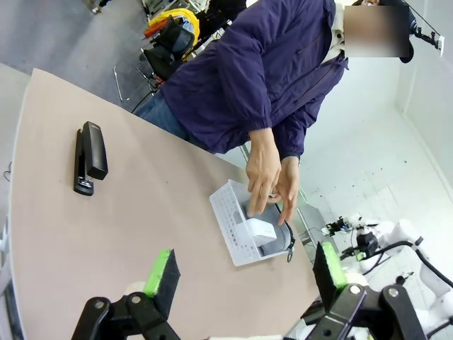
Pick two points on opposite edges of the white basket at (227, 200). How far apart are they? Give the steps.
True span ~ 20.5 cm
Opposite edges: (217, 190), (261, 259)
Span in pixels = sqrt((261 - 217)**2 + (259 - 190)**2) = 82 px
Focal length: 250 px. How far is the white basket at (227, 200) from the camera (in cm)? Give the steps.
Depth = focal length * true span / span in pixels = 250 * 20.5 / 82 = 62.5 cm
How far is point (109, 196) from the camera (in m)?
0.384
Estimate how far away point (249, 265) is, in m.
0.656
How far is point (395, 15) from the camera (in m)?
0.458
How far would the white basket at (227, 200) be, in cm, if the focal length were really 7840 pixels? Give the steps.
Depth = focal length * true span / span in pixels = 7840 * 20.5 / 82 = 1960.0 cm
